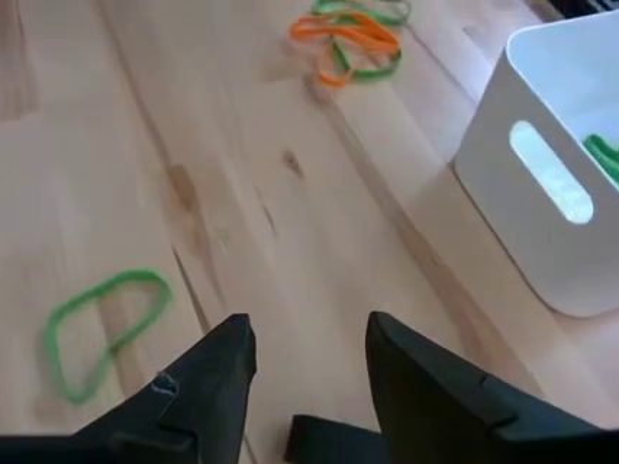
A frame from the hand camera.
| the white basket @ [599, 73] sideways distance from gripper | right: 19.1 cm |
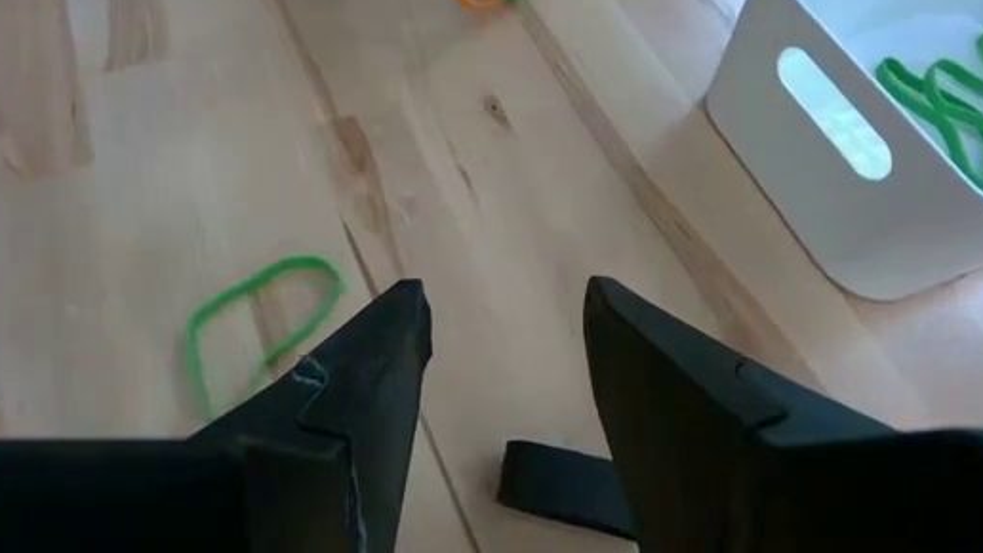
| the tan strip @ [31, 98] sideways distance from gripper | left: 20.3 cm |
